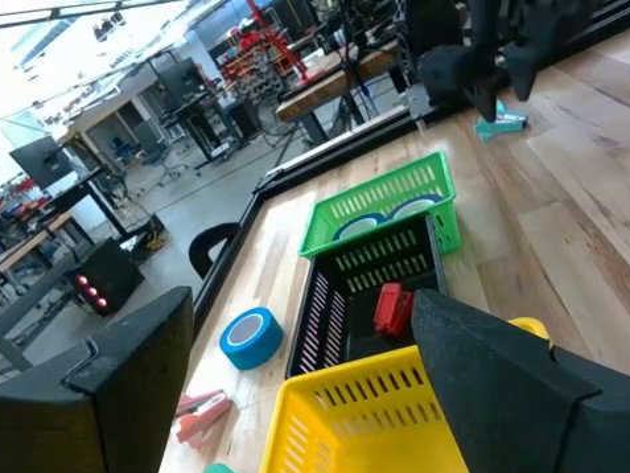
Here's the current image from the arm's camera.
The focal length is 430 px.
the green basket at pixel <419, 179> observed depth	17.9 in
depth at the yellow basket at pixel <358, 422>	10.7 in
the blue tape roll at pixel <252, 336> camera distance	16.1 in
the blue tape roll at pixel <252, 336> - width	2.3 in
